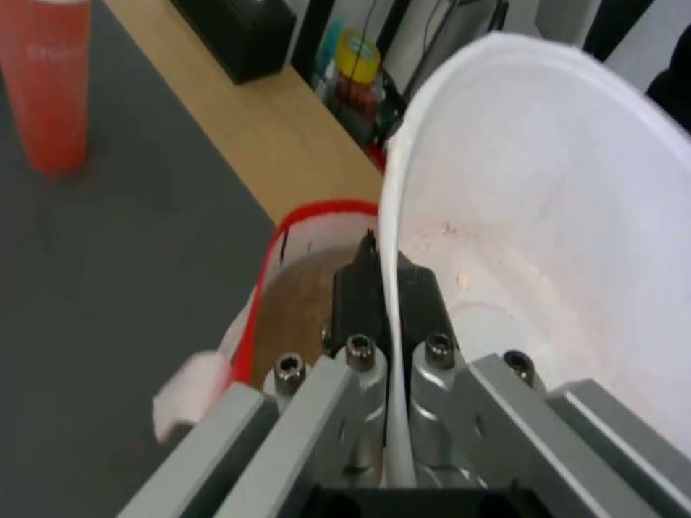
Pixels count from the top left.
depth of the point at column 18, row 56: 31 cm
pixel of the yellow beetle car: Yellow beetle car not visible
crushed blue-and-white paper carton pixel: No crushed blue-and-white paper carton in this image
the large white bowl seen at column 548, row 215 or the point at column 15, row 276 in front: The large white bowl seen at column 548, row 215
